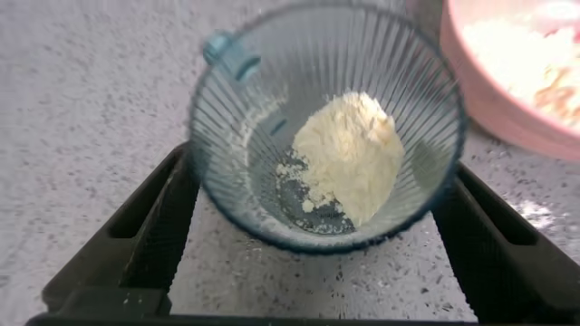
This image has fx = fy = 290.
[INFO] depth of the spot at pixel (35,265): 21 cm
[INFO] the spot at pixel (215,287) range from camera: 18 cm
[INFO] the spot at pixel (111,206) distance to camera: 21 cm
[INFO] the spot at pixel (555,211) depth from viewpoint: 17 cm
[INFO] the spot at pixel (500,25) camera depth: 18 cm
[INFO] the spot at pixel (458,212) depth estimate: 10 cm
